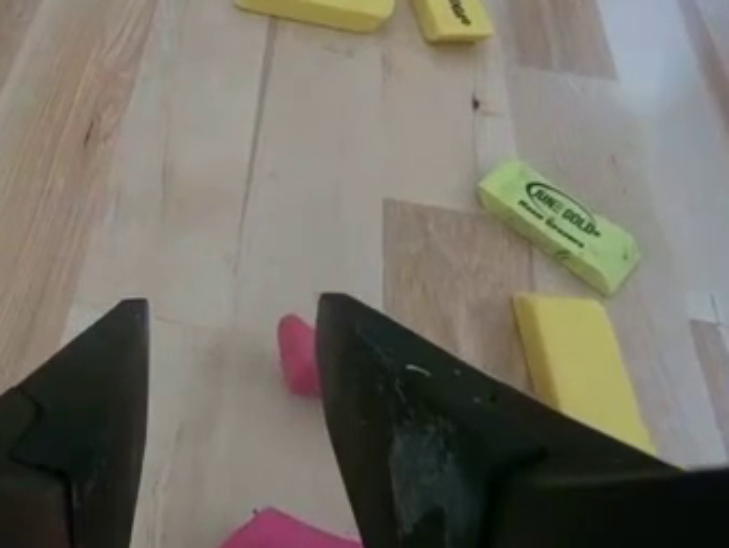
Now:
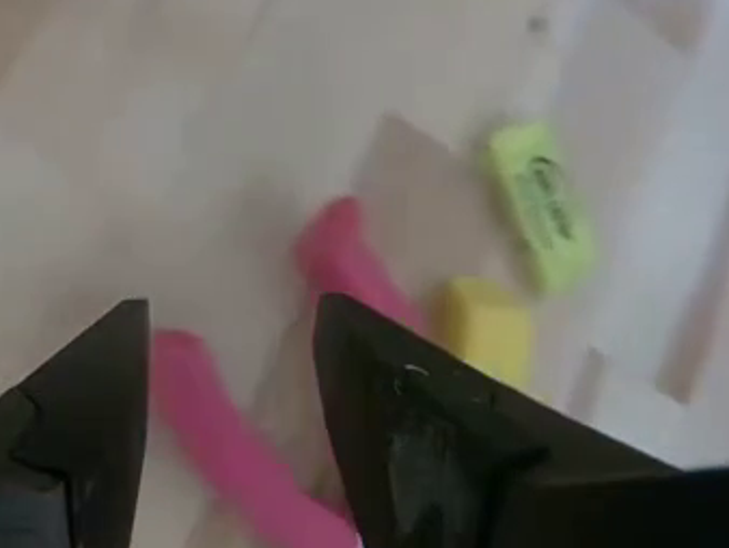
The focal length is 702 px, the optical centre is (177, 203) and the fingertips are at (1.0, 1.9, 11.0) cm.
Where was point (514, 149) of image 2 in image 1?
[504, 184]
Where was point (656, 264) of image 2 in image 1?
[706, 234]
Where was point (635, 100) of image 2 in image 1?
[591, 124]
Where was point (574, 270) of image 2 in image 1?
[623, 259]
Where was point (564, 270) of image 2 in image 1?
[611, 262]
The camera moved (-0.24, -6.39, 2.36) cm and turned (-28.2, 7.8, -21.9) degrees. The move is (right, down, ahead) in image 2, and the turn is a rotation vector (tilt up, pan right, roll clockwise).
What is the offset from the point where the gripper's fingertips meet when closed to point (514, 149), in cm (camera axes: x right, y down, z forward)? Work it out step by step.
Match in image 1: (504, 184)
Lens distortion: small
Without the rotation = (504, 184) rotated by (28.2, -7.8, 21.9) degrees = (471, -56)
Shift in y = -56 - 149 = -205 px
Pixels from centre = -56 - 203 = -259 px
Depth = (focal length * move down - pixels from centre * move ahead) / shift = (702 * (-6.39) - (-259) * 2.36) / (-205) = (-4485.78 - (-611.24)) / (-205) = -3874.54 / (-205) = 18.9 cm
Right of the camera = (x - centre x) * depth / focal length = (514 - 177) * 18.9 / 702 = 9.1 cm
Down from the camera = (y - centre y) * depth / focal length = (149 - 203) * 18.9 / 702 = -1.5 cm
From the fingertips = (right, down, depth) - fingertips = (9.1, -1.5, 18.9) - (1.0, 1.9, 11.0) = (8.1, -3.4, 7.9) cm
Would closing now pinch that exact spot? no
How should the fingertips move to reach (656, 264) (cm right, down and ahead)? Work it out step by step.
Match in image 1: (706, 234)
Lens distortion: small
Without the rotation = (706, 234) rotated by (28.2, -7.8, 21.9) degrees = (602, 67)
Shift in y = 67 - 264 = -197 px
Pixels from centre = 67 - 203 = -136 px
Depth = (focal length * move down - pixels from centre * move ahead) / shift = (702 * (-6.39) - (-136) * 2.36) / (-197) = (-4485.78 - (-320.96)) / (-197) = -4164.82 / (-197) = 21.1 cm
Right of the camera: about 14.6 cm
Down from the camera: about 1.9 cm
From the fingertips = (right, down, depth) - fingertips = (14.6, 1.9, 21.1) - (1.0, 1.9, 11.0) = (13.6, 0.0, 10.1) cm
Would closing now pinch that exact spot? no
